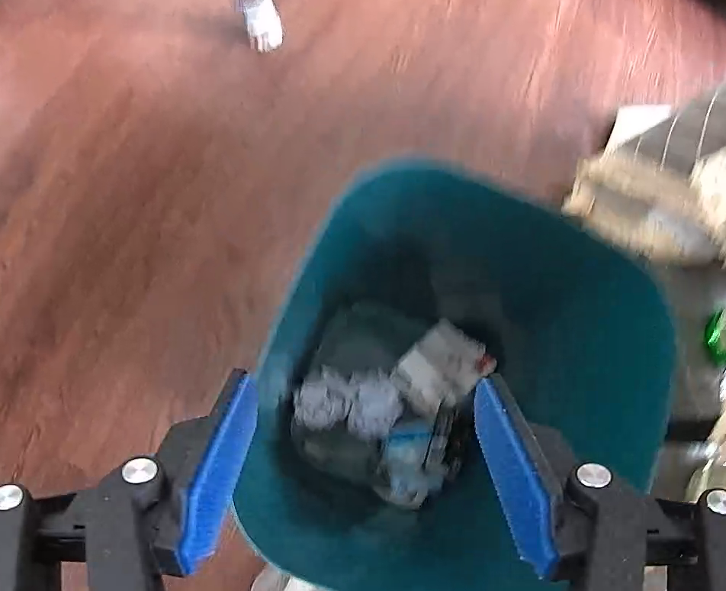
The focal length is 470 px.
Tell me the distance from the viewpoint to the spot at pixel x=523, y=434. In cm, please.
9.1
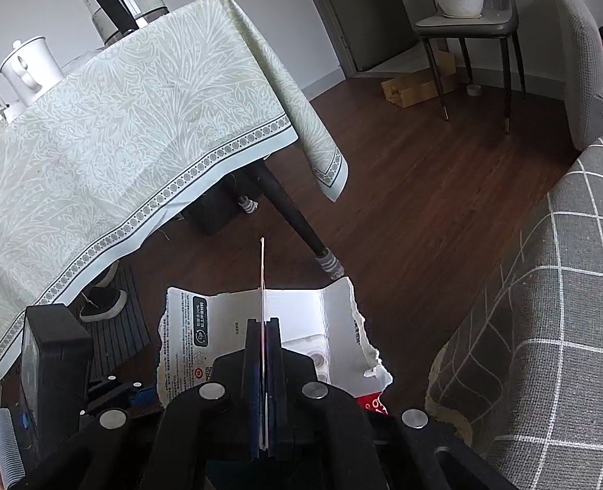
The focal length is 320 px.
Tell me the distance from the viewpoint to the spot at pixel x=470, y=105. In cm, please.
126.6
